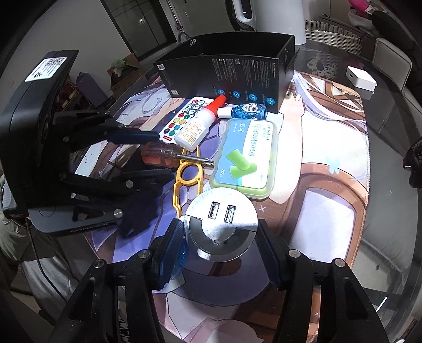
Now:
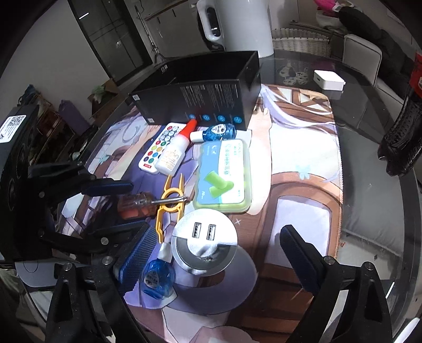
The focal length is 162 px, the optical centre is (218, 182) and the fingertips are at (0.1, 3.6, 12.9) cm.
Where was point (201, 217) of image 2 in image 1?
[220, 196]
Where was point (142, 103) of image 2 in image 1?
[167, 73]
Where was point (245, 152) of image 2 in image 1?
[274, 136]
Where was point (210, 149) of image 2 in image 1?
[237, 127]
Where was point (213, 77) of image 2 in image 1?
[249, 53]
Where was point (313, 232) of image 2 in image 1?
[337, 230]
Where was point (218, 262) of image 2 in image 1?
[234, 247]
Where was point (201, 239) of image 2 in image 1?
[218, 221]
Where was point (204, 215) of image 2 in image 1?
[223, 195]
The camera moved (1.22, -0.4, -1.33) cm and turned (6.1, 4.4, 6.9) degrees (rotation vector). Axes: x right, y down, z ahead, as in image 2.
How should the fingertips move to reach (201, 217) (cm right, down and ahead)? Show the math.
Same point in image 1: (220, 196)
Lens distortion: small
With the camera's turn undone = (220, 196) rotated by (-6.1, -4.4, -6.9) degrees = (210, 214)
Shift in x = 210 − 201 = 9 px, too small to triangulate
Depth ≈ 13.7 cm
Right of the camera = (x − centre x) × depth ÷ focal length = (201 − 218) × 13.7 ÷ 162 = -1.4 cm
Down from the camera = (y − centre y) × depth ÷ focal length = (217 − 182) × 13.7 ÷ 162 = 3.0 cm
Offset = (right, down, depth) − fingertips = (-1.4, 3.0, 13.7) − (0.1, 3.6, 12.9) = (-1.5, -0.6, 0.8) cm
Would the fingertips close on that exact spot? maybe
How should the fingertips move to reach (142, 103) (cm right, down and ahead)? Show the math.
Same point in image 1: (167, 73)
Lens distortion: too large to triangulate
Depth ≈ 20.7 cm
Right of the camera ≈ -11.8 cm
Down from the camera ≈ -12.2 cm
Offset = (right, down, depth) − fingertips = (-11.8, -12.2, 20.7) − (0.1, 3.6, 12.9) = (-11.9, -15.8, 7.8) cm
Would the fingertips close on that exact spot? no
